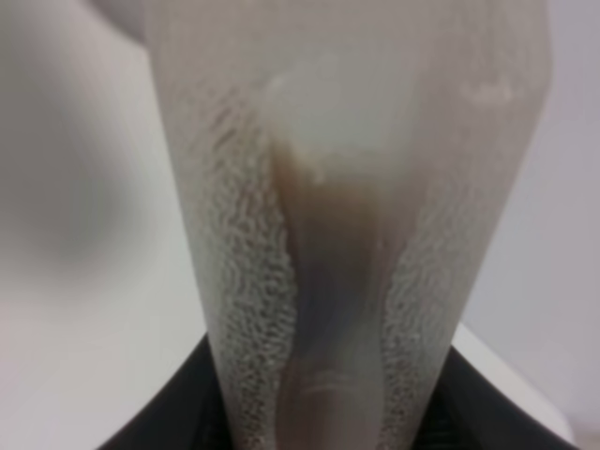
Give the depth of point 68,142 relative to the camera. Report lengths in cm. about 25.1 cm
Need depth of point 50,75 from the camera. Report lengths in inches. about 10.1 in
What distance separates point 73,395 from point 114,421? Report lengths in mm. about 19 mm
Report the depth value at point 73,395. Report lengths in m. about 0.221 m
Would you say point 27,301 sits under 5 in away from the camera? no
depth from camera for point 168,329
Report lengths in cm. about 25.1 cm
